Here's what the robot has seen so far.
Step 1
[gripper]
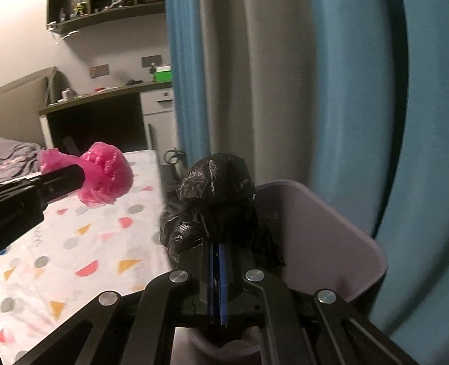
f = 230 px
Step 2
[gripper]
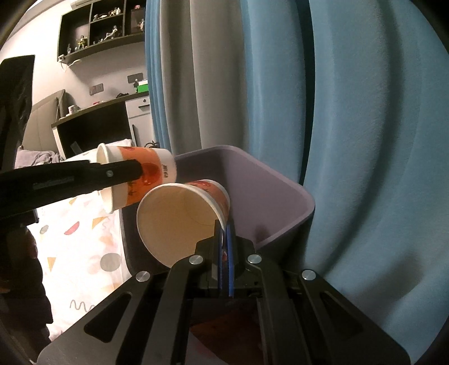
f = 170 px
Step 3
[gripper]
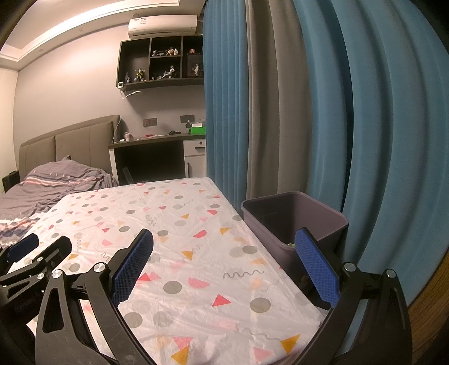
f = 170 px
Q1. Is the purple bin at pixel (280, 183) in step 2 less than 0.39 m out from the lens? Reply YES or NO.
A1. YES.

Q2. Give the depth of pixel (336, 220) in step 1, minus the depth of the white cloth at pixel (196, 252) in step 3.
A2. -0.057 m.

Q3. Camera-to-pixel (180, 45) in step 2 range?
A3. Around 0.311 m.

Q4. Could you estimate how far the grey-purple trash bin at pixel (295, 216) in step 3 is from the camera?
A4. Around 0.546 m.

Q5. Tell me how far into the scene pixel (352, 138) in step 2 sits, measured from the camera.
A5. Around 0.119 m.

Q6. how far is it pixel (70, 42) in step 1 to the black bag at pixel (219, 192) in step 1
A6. Around 2.071 m.

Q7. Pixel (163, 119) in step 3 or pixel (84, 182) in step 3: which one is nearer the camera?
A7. Pixel (84, 182) in step 3.

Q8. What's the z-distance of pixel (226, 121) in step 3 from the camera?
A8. Around 0.961 m.

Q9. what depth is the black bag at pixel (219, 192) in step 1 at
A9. Around 0.113 m.

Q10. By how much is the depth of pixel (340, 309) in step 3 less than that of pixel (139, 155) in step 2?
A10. 0.111 m.

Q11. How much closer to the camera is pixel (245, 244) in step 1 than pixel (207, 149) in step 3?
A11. 1.340 m.

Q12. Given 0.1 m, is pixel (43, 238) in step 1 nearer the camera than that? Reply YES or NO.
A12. NO.

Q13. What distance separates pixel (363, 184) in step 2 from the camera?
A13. Around 0.125 m.

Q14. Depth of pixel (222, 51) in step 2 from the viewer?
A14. Around 0.257 m.

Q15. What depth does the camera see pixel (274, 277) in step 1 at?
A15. Around 0.079 m.

